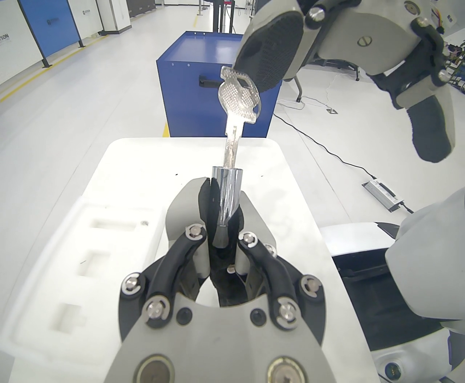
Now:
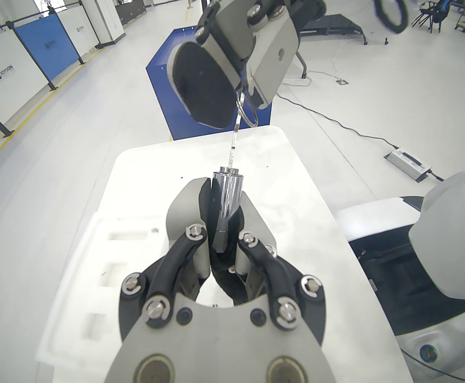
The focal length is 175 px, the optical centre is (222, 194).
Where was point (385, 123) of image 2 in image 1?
[366, 155]
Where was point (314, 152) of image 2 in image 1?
[300, 171]
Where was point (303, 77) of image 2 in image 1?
[297, 100]
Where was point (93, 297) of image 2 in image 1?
[67, 287]
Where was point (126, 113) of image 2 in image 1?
[121, 104]
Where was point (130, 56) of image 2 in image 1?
[133, 49]
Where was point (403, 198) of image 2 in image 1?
[378, 223]
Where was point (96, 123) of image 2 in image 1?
[86, 108]
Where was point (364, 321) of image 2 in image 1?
[342, 332]
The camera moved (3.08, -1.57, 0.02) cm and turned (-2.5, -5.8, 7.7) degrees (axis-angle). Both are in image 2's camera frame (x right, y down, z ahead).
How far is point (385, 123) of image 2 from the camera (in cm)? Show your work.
Same point in image 1: (366, 155)
Lens distortion: too large to triangulate
Depth ≈ 150.1 cm
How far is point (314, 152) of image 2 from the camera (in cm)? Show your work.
Same point in image 1: (300, 171)
Lens distortion: small
Corrected for the turn = (300, 171) rotated by (2.5, 5.8, -7.7) degrees = (318, 150)
Parallax in x = 318 − 314 = 4 px, too small to triangulate
Depth ≈ 137.7 cm
